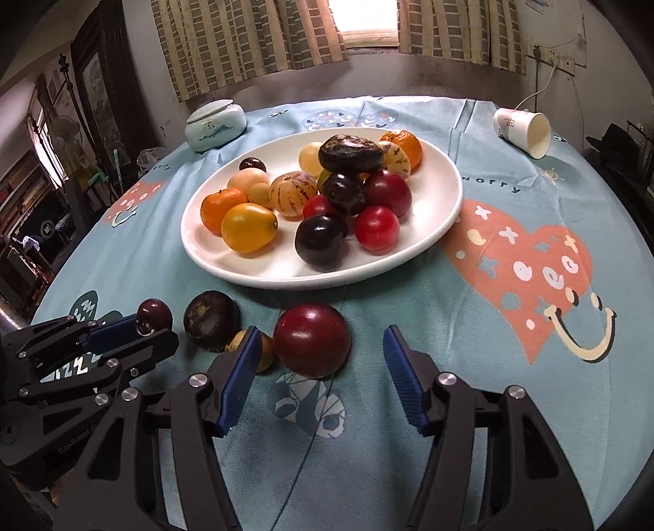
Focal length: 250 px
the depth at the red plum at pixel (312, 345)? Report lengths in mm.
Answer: 115 millimeters
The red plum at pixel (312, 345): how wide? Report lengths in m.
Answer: 0.040 meters
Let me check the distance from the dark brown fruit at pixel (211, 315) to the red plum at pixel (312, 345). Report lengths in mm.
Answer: 71 millimeters
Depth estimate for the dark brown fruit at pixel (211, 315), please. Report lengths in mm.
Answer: 143 millimeters
